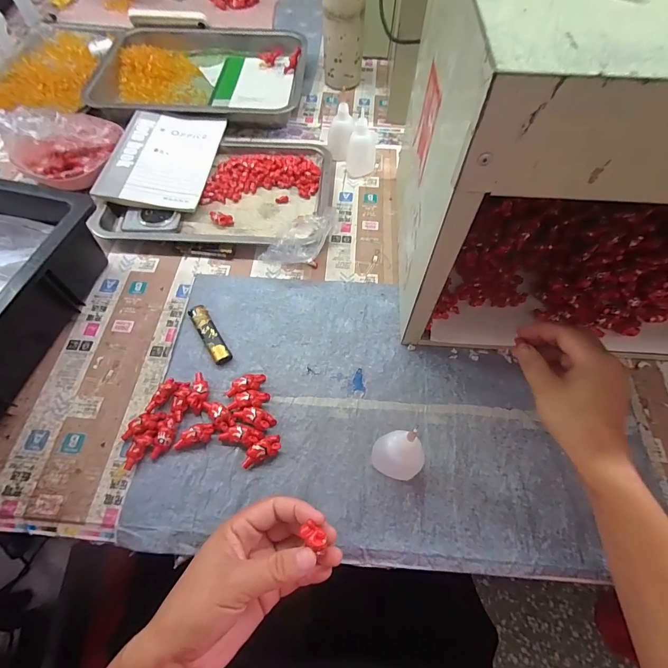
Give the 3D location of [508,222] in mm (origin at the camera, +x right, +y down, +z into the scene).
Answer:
(223, -142, 469)

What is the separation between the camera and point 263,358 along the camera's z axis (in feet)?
1.349

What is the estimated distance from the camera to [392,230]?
0.507m

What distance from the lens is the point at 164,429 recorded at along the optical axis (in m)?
0.359

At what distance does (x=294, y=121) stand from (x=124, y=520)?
611mm

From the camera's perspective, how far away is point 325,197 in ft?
1.691

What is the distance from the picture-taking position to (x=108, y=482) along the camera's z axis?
34.9cm

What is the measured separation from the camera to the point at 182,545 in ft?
1.069

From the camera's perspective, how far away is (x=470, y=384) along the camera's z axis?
0.398 m

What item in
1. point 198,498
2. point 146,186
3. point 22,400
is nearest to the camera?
point 198,498

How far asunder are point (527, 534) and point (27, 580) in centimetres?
67.4

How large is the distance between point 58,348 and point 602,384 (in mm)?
541

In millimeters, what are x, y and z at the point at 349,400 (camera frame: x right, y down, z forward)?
(17, 70, 389)

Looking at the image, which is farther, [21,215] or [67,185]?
[67,185]

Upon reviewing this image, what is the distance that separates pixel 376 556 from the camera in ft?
1.067

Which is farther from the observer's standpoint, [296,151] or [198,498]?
[296,151]

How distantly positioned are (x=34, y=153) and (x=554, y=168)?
61.4 centimetres

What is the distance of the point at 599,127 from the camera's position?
200 millimetres

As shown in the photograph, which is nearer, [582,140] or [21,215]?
[582,140]

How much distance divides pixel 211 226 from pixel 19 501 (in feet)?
1.209

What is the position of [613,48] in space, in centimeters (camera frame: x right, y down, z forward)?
(14.5, -14.8, 19.0)

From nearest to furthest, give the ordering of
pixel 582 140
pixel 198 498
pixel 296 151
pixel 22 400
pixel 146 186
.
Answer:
pixel 582 140
pixel 198 498
pixel 22 400
pixel 146 186
pixel 296 151

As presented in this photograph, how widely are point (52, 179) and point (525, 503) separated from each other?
69.4 centimetres
